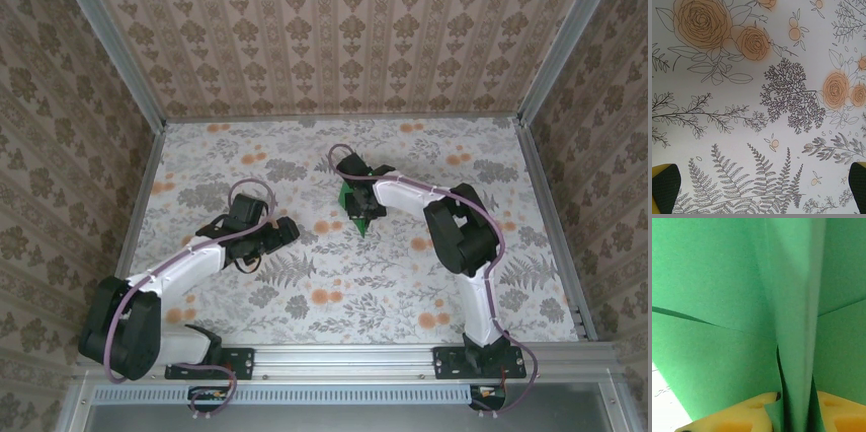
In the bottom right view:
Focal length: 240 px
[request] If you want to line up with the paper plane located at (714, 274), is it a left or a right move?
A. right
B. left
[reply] B
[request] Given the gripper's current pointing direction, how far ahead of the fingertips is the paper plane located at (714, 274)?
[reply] 15 mm
